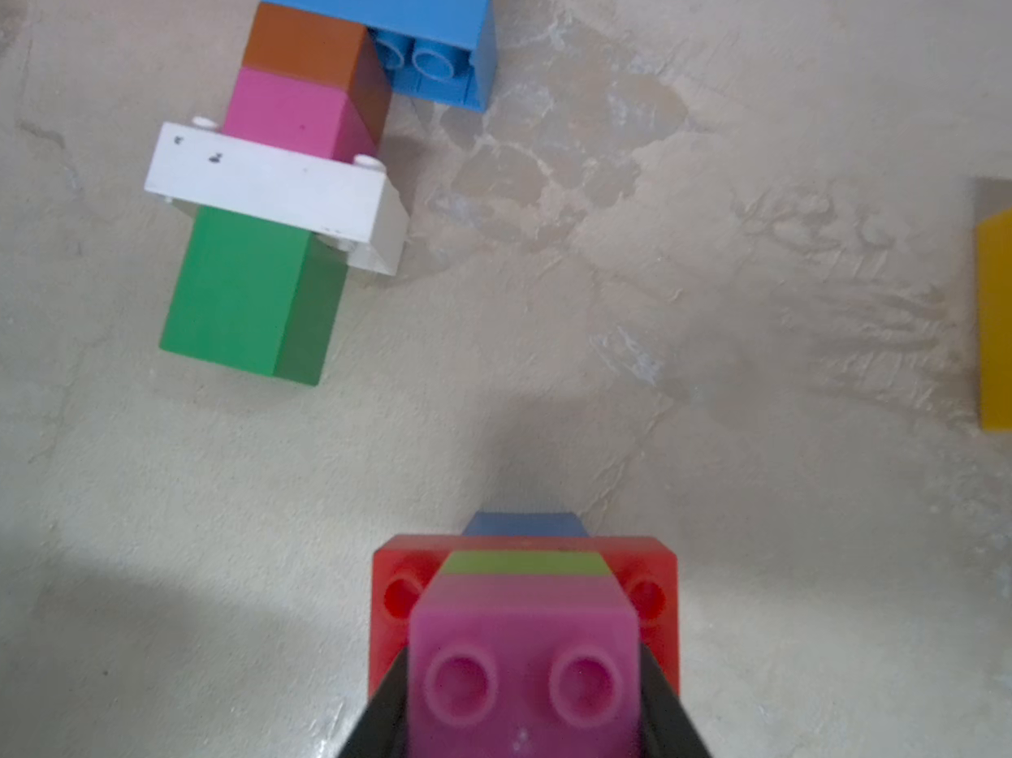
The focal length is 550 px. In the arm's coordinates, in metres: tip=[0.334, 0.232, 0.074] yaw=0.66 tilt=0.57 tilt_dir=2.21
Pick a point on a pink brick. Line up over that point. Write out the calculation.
Pink brick: pixel (525, 666)
Spot straight below the gripper: (528, 684)
Gap right in the picture ≈ -0.001 m
Gap up in the picture ≈ 0.013 m
Picture right, in the arm's axes = (cos(yaw), sin(yaw)) = (cos(0.66), sin(0.66)) = (0.790, 0.613)
Picture up, in the arm's axes = (-sin(yaw), cos(yaw)) = (-0.613, 0.790)
Move = gap right · picture right + gap up · picture up = -0.001 · (0.790, 0.613) + 0.013 · (-0.613, 0.790) = (-0.009, 0.010) m
Target = tip + move = (0.334, 0.232) + (-0.009, 0.010) = (0.325, 0.242) m
Distance to move = √((-0.009)² + 0.010²) = 0.013 m
Lined up before moving (within 0.02 m)? 0.013 < 0.02, so yes
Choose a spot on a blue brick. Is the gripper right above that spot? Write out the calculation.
Blue brick: pixel (417, 3)
Spot straight below the gripper: (528, 684)
Gap right in the picture ≈ -0.032 m
Gap up in the picture ≈ 0.154 m
Picture right, in the arm's axes = (cos(yaw), sin(yaw)) = (cos(0.66), sin(0.66)) = (0.790, 0.613)
Picture up, in the arm's axes = (-sin(yaw), cos(yaw)) = (-0.613, 0.790)
Move = gap right · picture right + gap up · picture up = -0.032 · (0.790, 0.613) + 0.154 · (-0.613, 0.790) = (-0.120, 0.102) m
Target = tip + move = (0.334, 0.232) + (-0.120, 0.102) = (0.214, 0.334) m
Distance to move = √((-0.120)² + 0.102²) = 0.157 m
Lined up (within 0.02 m)? 0.157 ≥ 0.02, so no
